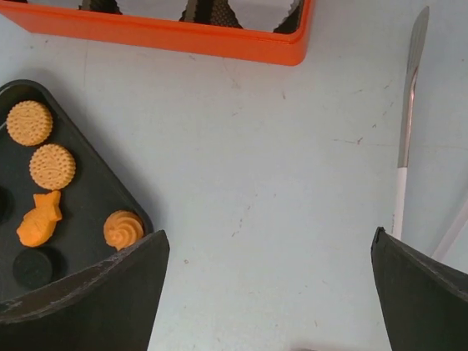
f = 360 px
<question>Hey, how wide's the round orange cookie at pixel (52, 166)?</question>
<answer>2.0 in.</answer>
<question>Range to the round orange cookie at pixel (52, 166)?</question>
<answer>14.8 in.</answer>
